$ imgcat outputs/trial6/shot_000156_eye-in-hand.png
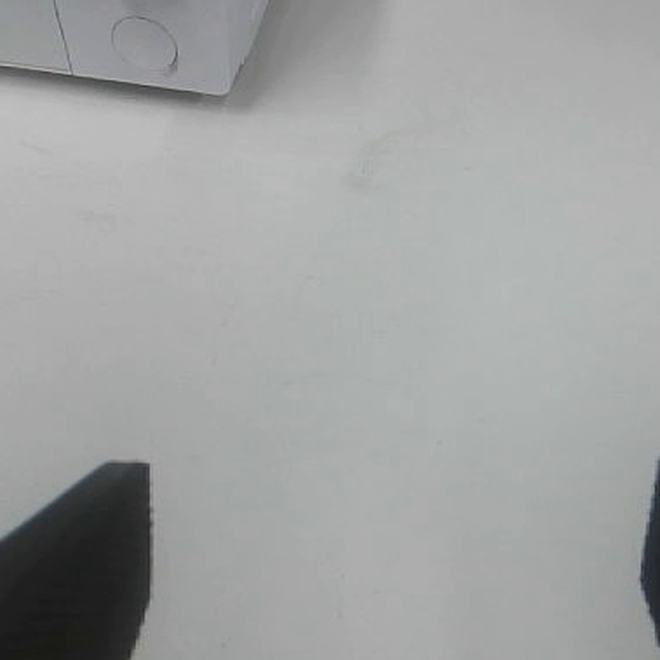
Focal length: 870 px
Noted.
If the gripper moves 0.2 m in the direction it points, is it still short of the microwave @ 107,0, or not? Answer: yes
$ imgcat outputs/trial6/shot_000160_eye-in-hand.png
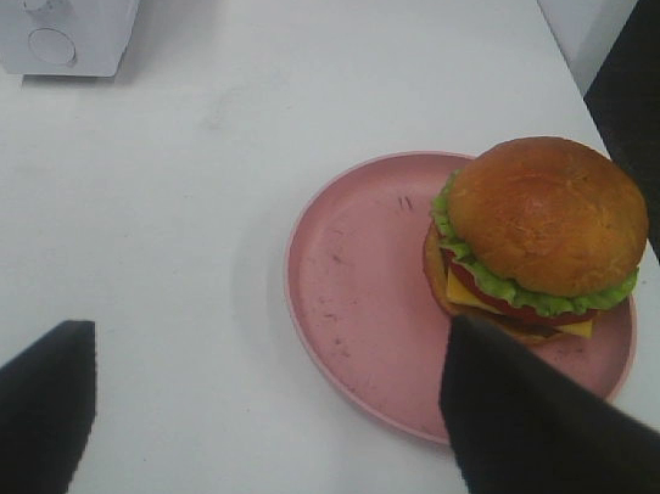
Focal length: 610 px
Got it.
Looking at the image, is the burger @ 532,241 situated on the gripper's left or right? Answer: right
